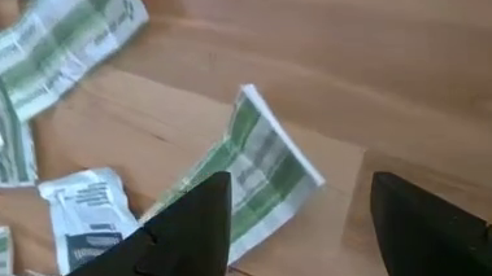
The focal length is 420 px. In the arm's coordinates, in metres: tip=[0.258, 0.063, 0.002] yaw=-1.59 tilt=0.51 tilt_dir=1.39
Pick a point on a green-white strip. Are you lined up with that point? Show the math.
Green-white strip: pixel (253, 174)
Where the gripper would land: (326, 171)
Error right in the picture ≈ -0.022 m
Error up in the picture ≈ -0.005 m
Picture right, in the arm's axes = (cos(yaw), sin(yaw)) = (cos(-1.59), sin(-1.59)) = (-0.019, -1.000)
Picture up, in the arm's axes = (-sin(yaw), cos(yaw)) = (1.000, -0.019)
Move = error right × picture right + error up × picture up = -0.022 × (-0.019, -1.000) + (-0.005) × (1.000, -0.019) = (-0.005, 0.022) m
New position = tip + move = (0.258, 0.063) + (-0.005, 0.022) = (0.253, 0.085) m
Distance to move = √((-0.005)² + 0.022²) = 0.023 m
Lined up (within 0.02 m)? 0.023 ≥ 0.02, so no
